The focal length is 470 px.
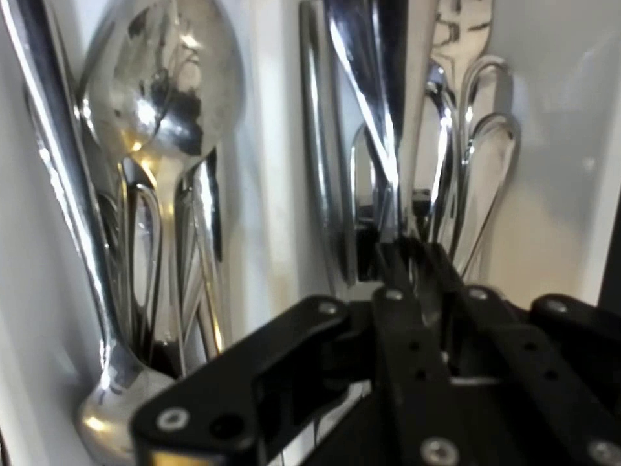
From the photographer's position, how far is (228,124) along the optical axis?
163 mm

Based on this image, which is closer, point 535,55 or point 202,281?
point 535,55

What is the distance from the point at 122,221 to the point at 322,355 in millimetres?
94

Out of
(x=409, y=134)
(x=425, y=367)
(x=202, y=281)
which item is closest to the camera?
(x=425, y=367)

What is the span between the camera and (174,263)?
17.9cm

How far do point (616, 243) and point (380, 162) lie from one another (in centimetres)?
10.6

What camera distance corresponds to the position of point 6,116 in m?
0.152

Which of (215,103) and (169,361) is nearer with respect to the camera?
(215,103)

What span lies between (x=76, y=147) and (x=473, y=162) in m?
0.137

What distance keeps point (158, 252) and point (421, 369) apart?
0.384ft

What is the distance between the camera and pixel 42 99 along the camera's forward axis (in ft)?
0.506

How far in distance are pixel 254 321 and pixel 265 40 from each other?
111 mm

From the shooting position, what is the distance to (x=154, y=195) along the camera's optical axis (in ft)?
0.548

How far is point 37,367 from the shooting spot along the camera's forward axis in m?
0.166

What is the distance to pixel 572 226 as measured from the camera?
0.492ft

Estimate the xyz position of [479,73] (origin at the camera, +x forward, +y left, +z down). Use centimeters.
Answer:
(16.1, -5.8, -5.5)

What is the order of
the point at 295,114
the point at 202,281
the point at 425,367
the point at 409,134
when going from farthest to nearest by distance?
the point at 202,281, the point at 409,134, the point at 295,114, the point at 425,367

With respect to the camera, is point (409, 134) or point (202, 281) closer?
point (409, 134)

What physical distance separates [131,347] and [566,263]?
161 millimetres

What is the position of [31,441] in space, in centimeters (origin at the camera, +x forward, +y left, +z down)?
(16.5, 9.5, 7.1)

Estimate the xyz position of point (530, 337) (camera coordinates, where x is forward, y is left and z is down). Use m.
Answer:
(0.100, -0.047, 0.022)

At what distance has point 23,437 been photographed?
16.2cm

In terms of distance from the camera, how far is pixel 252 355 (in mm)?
102
